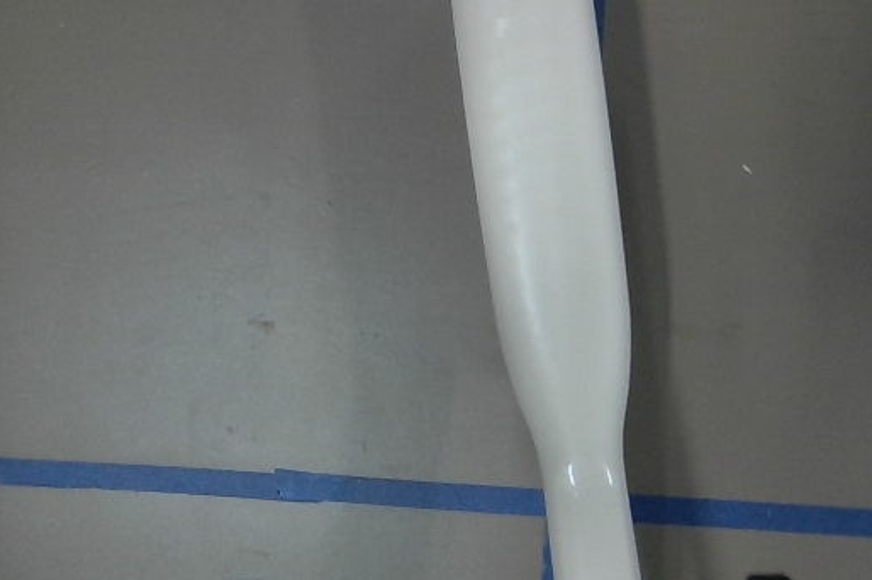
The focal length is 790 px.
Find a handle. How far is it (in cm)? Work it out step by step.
Position in the image: (550, 245)
Opposite edges: (497, 321), (629, 304)
Size in the image = √((629 − 497)² + (321 − 304)²) = 133 px
Actual size ≈ 3.6 cm
Distance from the camera = focal length × actual size ÷ size in the image = 790 × 3.6 ÷ 133 = 21.4 cm
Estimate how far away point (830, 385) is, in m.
0.267
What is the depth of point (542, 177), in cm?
21.0
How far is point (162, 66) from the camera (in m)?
0.276
